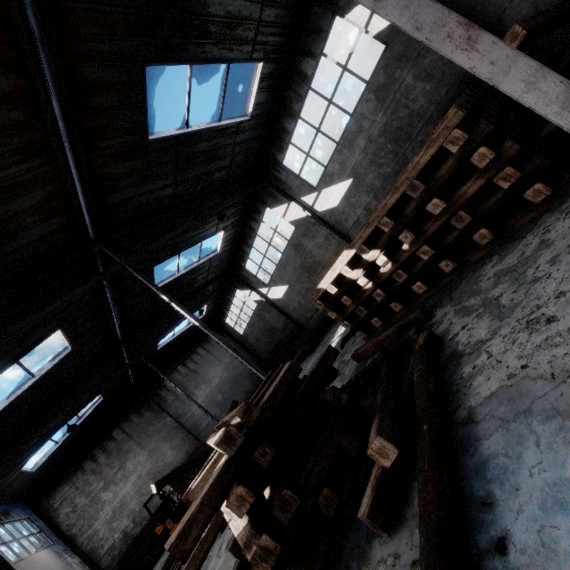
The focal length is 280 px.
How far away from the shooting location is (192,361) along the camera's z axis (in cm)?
2391

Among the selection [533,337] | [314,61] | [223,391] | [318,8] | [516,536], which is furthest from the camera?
[223,391]

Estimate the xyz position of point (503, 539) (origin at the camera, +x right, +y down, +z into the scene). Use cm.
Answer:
(144, 168, 188)

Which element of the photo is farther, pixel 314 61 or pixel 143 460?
pixel 143 460

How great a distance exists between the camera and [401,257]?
5949 mm

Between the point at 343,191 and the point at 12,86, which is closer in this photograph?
the point at 12,86

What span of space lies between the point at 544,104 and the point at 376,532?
4.21 m

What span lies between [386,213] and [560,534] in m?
4.80

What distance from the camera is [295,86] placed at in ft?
36.0

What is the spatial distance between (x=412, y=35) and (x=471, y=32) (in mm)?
463

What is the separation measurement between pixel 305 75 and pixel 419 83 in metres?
4.03

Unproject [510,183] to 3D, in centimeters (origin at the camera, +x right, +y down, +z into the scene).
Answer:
(325, -146, 411)

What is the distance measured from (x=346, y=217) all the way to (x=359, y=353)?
7776 millimetres

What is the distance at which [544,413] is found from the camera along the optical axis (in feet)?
7.22

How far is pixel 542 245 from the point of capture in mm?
3701

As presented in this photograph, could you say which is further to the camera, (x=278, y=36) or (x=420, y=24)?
(x=278, y=36)

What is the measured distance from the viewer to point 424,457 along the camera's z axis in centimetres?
250

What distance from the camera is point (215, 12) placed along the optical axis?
7.27m

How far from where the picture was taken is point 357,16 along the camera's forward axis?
8828mm

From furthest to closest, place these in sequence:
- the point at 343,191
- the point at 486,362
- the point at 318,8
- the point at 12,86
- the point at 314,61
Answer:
1. the point at 343,191
2. the point at 314,61
3. the point at 318,8
4. the point at 12,86
5. the point at 486,362

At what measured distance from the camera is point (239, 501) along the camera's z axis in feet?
10.3

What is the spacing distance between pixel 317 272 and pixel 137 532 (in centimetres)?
1900

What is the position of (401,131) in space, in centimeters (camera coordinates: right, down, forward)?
(407, -538, 998)
